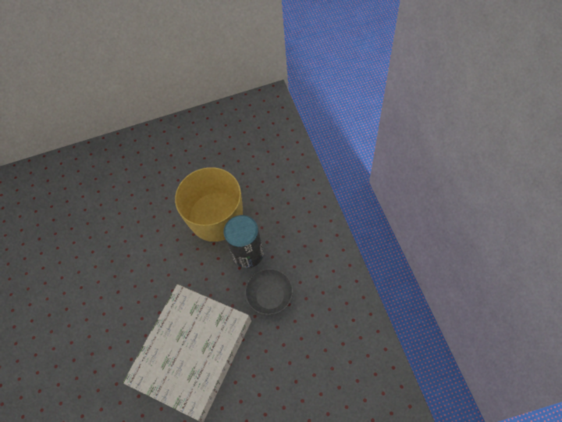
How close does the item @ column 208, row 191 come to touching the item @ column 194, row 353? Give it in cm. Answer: 11 centimetres.
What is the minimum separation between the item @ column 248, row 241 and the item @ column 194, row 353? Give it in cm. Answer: 9 centimetres.
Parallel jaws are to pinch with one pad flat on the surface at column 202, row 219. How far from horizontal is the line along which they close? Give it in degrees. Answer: 90 deg.
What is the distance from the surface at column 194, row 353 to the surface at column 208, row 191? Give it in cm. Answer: 36 centimetres.
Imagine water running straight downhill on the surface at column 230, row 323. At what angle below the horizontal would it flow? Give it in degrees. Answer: 0 deg.
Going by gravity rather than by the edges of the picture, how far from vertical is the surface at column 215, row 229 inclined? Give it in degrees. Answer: 3 deg.
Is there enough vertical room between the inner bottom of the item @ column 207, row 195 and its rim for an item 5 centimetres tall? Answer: Yes.
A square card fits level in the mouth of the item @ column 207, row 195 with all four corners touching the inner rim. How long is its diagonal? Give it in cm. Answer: 13 centimetres.
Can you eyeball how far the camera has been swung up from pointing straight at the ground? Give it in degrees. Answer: 27 deg.
